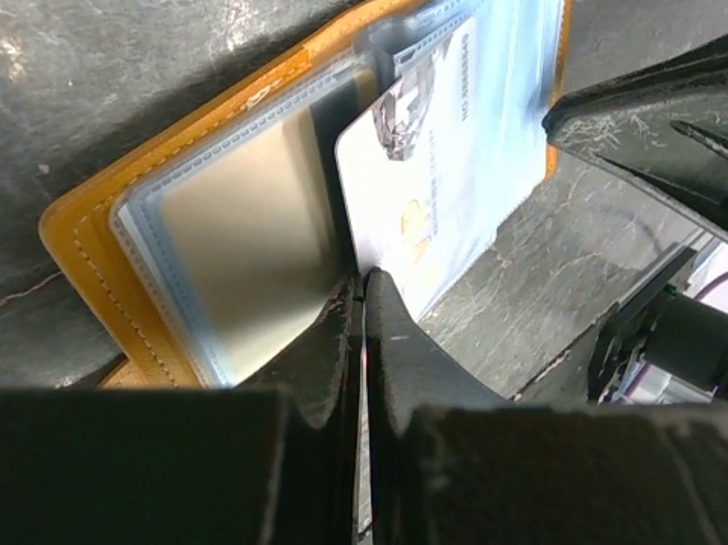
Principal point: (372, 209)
Along the camera's axes (x right, y down, z forward), how many mm is the white credit card from the gripper's fingertips in x, in y, and in z? Make each value positive if it lies on that axis's positive side of the fingertips.
(10, -32, -8)
